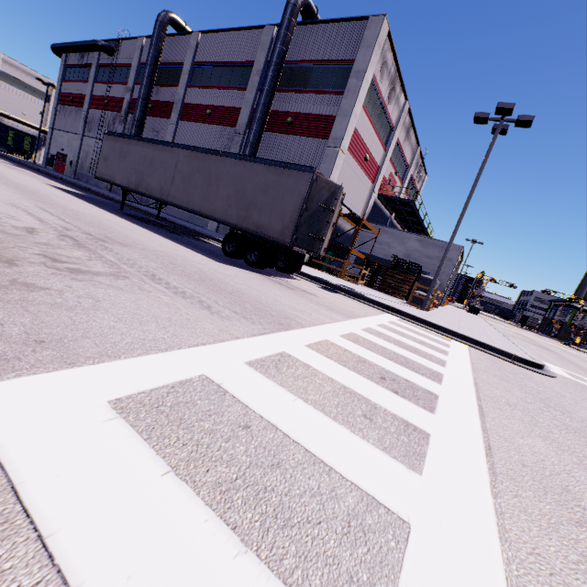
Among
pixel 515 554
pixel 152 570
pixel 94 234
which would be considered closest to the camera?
pixel 152 570

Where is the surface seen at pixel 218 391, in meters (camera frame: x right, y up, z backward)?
(-0.63, -0.82, -2.47)

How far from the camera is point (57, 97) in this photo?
36.4m

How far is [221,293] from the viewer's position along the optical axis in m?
5.78

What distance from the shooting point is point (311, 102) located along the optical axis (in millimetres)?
19109

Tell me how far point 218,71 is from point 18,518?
96.7ft

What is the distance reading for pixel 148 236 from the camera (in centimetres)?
1010

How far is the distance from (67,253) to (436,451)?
5.91 m

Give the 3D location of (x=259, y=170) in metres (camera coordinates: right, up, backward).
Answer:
(-1.31, 4.72, -11.22)

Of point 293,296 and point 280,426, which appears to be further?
point 293,296

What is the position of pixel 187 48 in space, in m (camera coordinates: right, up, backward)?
(-9.07, 21.00, -25.12)

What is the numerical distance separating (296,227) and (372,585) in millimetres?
9628

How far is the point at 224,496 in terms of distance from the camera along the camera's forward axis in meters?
1.54

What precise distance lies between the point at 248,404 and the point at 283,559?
1177 mm

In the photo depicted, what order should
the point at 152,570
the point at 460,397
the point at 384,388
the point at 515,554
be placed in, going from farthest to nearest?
the point at 460,397 > the point at 384,388 > the point at 515,554 > the point at 152,570

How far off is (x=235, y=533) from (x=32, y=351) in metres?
1.95

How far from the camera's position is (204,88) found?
24.0 metres

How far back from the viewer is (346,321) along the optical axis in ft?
23.6

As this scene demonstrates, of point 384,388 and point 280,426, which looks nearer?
point 280,426

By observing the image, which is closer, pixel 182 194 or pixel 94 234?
pixel 94 234

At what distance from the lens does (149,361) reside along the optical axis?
100 inches

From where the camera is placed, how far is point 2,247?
412 cm

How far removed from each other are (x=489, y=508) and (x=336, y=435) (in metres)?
1.20
